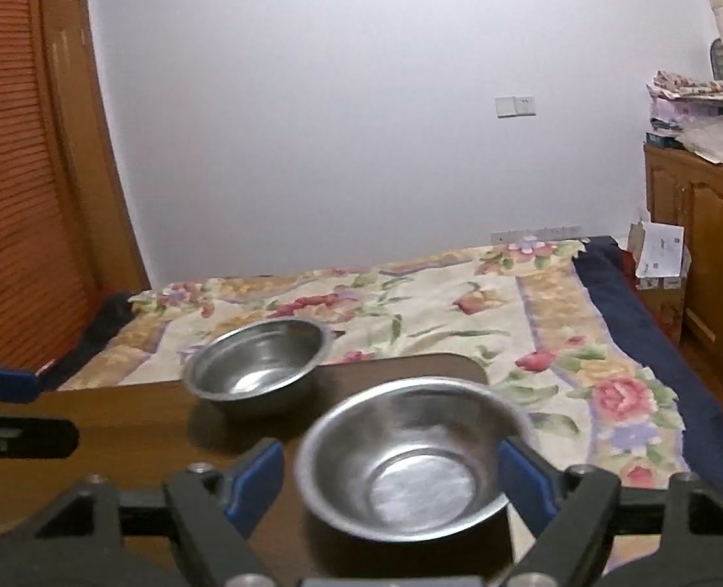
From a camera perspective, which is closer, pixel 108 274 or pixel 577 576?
pixel 577 576

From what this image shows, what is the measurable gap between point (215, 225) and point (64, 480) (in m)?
2.05

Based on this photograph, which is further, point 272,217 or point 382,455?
point 272,217

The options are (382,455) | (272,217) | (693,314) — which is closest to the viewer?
(382,455)

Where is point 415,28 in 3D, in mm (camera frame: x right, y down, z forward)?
(208, -1125, 1809)

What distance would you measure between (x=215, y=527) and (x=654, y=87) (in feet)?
7.16

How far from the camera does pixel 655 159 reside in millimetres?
1691

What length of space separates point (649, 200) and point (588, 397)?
1.57 meters

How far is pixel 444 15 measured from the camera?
1769 millimetres

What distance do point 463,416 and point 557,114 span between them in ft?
6.33

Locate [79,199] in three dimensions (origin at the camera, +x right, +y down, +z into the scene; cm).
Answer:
(-88.1, -30.8, 130.0)

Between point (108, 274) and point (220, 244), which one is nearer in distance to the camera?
point (108, 274)

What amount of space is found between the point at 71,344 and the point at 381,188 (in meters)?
1.41

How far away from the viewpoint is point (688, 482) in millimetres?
71

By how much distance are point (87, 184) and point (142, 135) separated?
0.37 m

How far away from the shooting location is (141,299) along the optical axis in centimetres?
141.7

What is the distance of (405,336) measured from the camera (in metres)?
1.04

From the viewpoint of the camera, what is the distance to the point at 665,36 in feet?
5.22

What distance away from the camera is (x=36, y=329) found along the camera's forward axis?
43.77 inches

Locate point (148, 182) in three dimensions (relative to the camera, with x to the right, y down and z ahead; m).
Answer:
(-1.088, -0.579, 2.247)

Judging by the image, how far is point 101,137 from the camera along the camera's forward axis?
2.11 metres

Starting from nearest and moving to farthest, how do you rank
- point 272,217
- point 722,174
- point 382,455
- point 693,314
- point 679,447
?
point 382,455
point 679,447
point 722,174
point 693,314
point 272,217

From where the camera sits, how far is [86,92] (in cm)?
197.6
